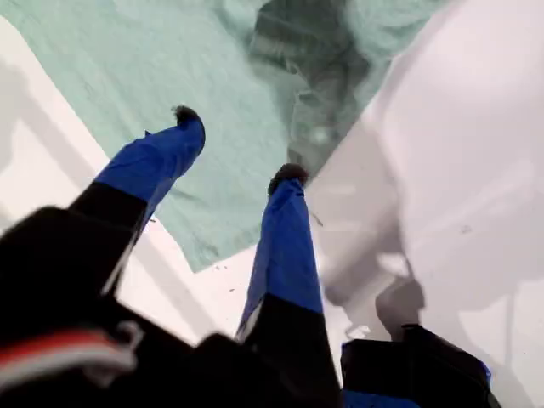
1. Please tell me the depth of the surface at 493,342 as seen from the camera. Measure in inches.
It's roughly 12.0 inches from the lens.
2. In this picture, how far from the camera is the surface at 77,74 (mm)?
Around 320 millimeters.
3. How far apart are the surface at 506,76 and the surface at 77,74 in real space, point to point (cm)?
approx 29.1 centimeters
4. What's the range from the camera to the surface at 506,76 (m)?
It's 0.226 meters away.
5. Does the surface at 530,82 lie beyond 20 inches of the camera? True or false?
false
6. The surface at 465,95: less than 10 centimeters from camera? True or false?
false
